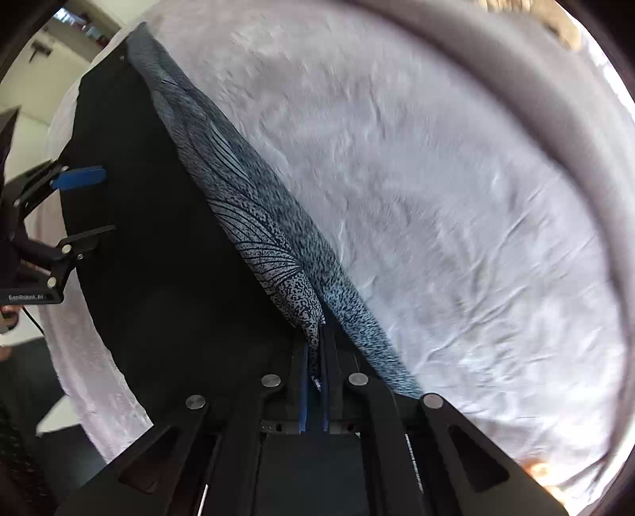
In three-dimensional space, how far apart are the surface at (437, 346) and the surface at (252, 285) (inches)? Somewhere around 4.3 inches.
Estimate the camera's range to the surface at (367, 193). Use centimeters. The surface at (367, 193) sits about 13.0 centimeters away.
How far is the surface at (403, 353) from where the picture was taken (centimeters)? 12.8 centimeters or so.
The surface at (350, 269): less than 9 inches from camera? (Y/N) Y.
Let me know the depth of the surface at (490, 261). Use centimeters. About 11.1 centimeters.
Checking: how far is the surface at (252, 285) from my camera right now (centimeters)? The camera is 12.7 centimeters from the surface at (252, 285).
